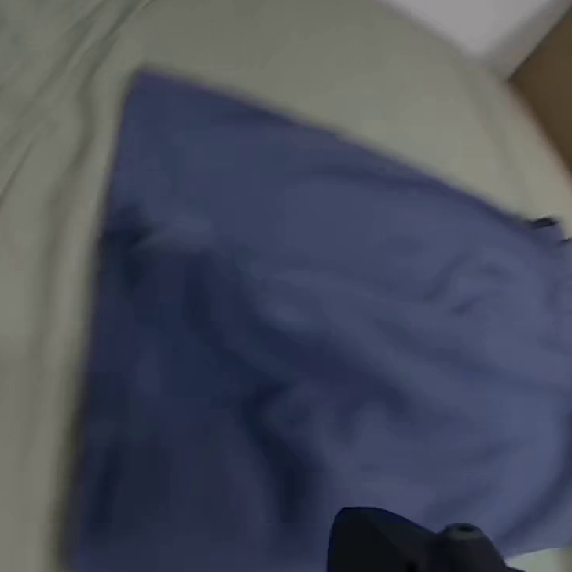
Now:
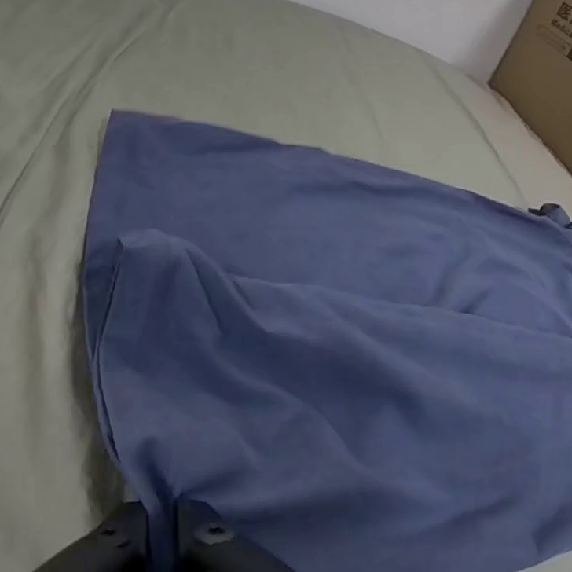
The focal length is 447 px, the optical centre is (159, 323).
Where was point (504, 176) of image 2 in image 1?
[510, 181]
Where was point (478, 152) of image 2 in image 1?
[488, 152]
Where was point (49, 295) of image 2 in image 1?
[64, 251]
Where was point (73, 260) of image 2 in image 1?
[89, 218]
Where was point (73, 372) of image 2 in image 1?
[83, 331]
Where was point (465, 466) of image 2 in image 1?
[435, 459]
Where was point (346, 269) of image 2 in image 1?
[349, 256]
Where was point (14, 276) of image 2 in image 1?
[29, 228]
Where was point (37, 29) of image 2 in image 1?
out of view
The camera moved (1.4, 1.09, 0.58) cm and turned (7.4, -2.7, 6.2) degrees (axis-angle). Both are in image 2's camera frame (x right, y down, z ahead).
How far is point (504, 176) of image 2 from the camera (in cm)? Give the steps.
Same point in image 1: (510, 181)
Lens distortion: too large to triangulate
Depth: about 43.2 cm
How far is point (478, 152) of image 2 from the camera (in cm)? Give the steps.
Same point in image 1: (488, 152)
Lens distortion: too large to triangulate
Depth: about 45.3 cm
